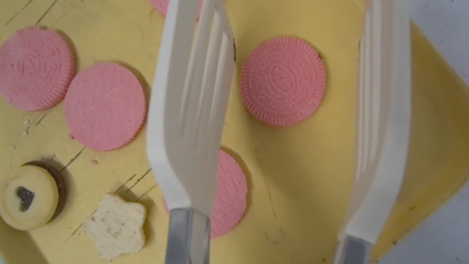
the small yellow dark-centred round cookie @ (27, 190) how wide
In millimetres, please. Roughly is fine. Write numbers in words.
thirty-one millimetres
Estimate depth: the small yellow dark-centred round cookie @ (27, 190). In millimetres, please. Roughly is fine. Write numbers in words.
one hundred forty-two millimetres
